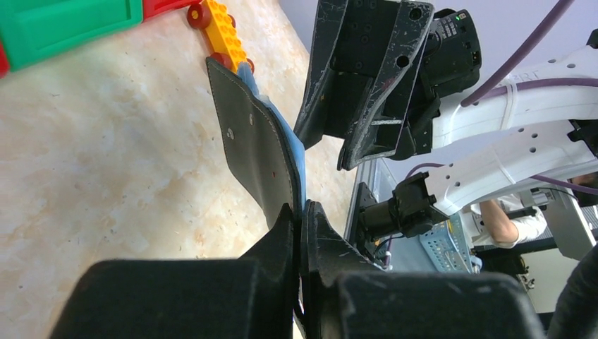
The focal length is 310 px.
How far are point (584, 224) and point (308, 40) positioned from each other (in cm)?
95.1

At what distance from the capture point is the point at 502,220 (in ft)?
4.483

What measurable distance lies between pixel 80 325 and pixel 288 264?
5.6 centimetres

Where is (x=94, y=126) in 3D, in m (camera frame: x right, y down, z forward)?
(-0.160, -0.033, 0.231)

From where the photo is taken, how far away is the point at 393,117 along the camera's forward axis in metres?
0.218

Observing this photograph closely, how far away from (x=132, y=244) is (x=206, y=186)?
0.093 metres

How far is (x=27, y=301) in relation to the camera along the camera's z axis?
6.59 inches

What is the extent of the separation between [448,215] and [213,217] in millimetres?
364

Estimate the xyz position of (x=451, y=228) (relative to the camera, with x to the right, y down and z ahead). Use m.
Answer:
(0.516, 0.206, 1.060)

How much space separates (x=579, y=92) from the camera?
0.981 ft

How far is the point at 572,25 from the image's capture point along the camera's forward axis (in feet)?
1.798

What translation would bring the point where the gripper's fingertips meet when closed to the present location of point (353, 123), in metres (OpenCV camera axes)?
(0.027, -0.045, 0.020)

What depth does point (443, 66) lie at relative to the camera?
0.895 ft

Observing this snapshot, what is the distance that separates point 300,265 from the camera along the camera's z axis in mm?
105

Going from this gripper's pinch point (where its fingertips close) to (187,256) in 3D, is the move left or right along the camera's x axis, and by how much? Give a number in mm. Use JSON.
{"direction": "left", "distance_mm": 99}

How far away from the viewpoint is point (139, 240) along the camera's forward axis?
0.754ft

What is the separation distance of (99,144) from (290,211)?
0.182 m

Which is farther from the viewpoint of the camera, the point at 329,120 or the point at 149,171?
the point at 149,171

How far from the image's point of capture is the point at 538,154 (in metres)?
0.379

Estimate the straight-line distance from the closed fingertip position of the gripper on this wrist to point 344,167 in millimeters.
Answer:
33

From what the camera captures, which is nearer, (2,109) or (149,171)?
(2,109)

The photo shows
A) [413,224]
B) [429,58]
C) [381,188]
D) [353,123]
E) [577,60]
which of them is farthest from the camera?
[381,188]

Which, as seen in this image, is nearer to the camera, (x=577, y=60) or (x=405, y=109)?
(x=405, y=109)

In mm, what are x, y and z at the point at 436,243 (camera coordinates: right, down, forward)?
(369, 205, 843)

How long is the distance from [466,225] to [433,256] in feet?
2.238

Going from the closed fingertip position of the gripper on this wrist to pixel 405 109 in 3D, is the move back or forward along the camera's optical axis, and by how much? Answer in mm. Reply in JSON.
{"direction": "forward", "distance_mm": 67}

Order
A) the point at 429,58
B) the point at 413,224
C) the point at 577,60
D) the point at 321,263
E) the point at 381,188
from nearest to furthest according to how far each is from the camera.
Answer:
the point at 321,263 → the point at 429,58 → the point at 577,60 → the point at 413,224 → the point at 381,188
